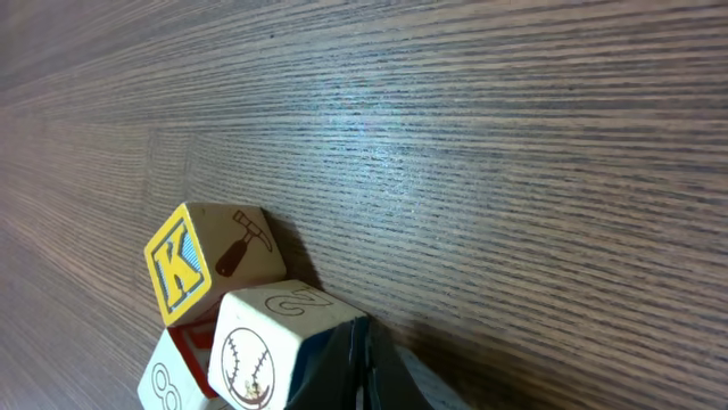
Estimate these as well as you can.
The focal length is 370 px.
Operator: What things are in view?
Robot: Several printed toy blocks on a wood-grain surface, with a dark gripper at the bottom edge.
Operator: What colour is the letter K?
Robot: Yellow
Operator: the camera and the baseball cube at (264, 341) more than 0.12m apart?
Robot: no
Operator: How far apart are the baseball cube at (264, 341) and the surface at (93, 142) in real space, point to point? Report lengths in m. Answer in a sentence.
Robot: distance from the baseball cube at (264, 341) to the surface at (93, 142) is roughly 0.206m
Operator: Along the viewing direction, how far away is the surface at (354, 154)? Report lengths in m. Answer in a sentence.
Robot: The estimated depth of the surface at (354, 154) from the camera is 0.114m.
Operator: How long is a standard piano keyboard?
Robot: About 1.2 metres
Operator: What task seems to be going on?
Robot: Handling toy blocks
